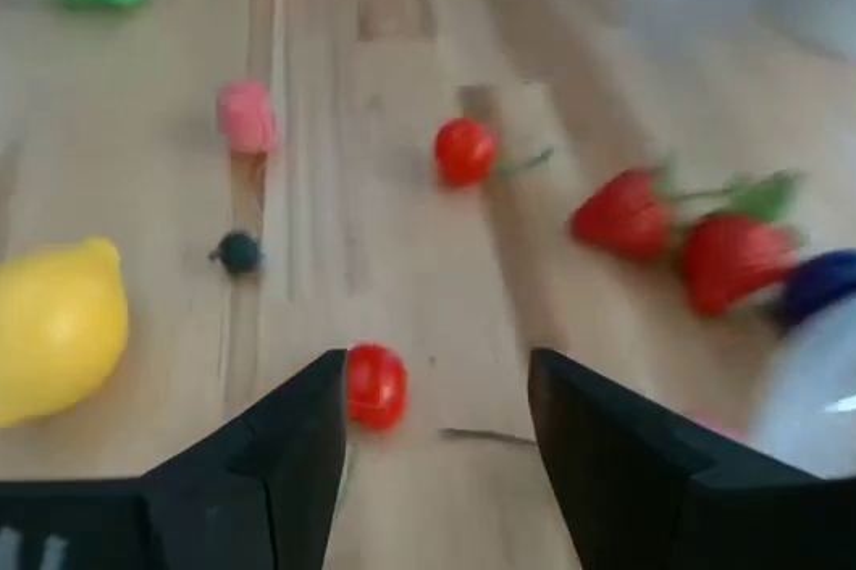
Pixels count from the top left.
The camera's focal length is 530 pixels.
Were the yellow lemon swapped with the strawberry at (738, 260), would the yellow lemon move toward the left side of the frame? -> No.
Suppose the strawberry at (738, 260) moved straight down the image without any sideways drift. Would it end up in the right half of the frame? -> Yes.
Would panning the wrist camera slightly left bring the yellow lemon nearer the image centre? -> Yes.
